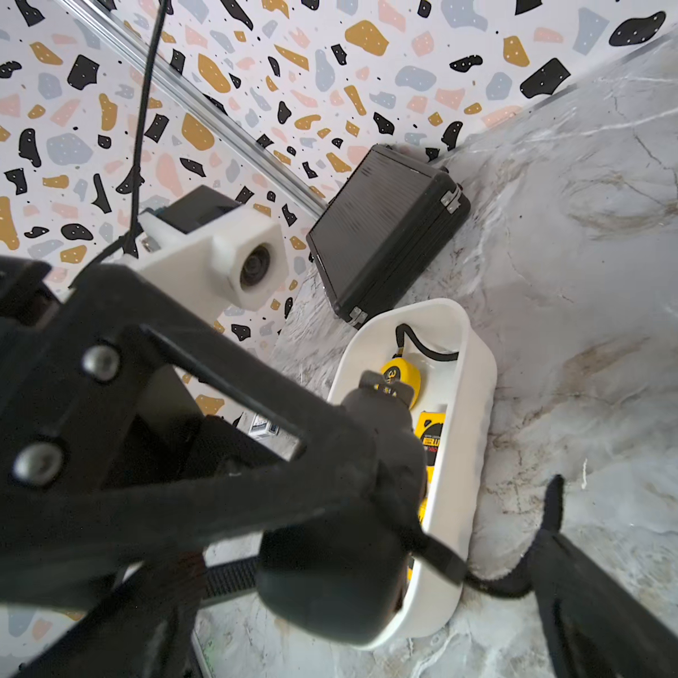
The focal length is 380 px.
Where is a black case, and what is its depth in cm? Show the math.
Position in the image: (397, 210)
Opposite edges: (328, 297), (431, 167)
Apparent size = sqrt((431 - 328)^2 + (297 - 167)^2) = 166 px
Actual size ≈ 19.6 cm
Distance = focal length * actual size / apparent size = 380 * 19.6 / 166 = 44.9 cm
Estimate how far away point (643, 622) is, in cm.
6.5
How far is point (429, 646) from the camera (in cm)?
26.6
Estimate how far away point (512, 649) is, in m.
0.229
